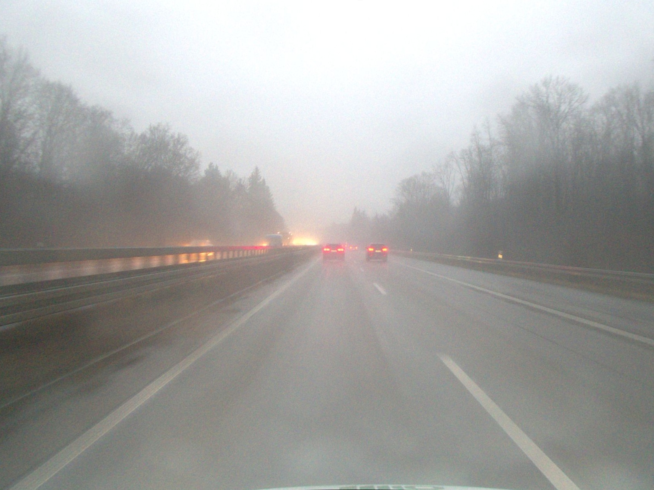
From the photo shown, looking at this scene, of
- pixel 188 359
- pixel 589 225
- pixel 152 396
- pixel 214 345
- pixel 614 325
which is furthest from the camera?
pixel 589 225

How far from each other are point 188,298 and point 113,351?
6839 mm

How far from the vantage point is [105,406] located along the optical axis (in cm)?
637

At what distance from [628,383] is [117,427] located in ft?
17.6

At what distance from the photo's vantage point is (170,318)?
12.1 meters

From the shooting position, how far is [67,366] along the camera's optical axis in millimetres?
7336

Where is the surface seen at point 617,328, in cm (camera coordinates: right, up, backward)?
(552, -151, -1233)

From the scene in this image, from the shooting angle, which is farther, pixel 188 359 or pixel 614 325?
pixel 614 325

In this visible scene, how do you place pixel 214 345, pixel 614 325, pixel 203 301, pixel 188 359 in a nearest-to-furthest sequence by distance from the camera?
pixel 188 359
pixel 214 345
pixel 614 325
pixel 203 301

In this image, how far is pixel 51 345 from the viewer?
28.6ft

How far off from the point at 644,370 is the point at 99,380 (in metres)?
6.52

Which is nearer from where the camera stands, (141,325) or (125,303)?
(141,325)

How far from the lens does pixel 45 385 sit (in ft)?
21.9

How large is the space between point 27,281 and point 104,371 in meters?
2.24

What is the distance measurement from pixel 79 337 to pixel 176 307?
4.12m

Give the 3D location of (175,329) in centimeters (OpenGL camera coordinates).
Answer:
(-258, -137, -1141)

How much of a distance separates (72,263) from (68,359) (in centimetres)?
345

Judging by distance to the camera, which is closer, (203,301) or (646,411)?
(646,411)

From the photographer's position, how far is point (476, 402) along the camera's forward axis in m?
6.34

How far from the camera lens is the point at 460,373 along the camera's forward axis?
802cm

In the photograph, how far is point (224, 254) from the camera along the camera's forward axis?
23.9 m

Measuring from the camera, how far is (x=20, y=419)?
19.1ft

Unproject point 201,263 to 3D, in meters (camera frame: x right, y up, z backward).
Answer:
(-3.74, -0.52, -19.92)
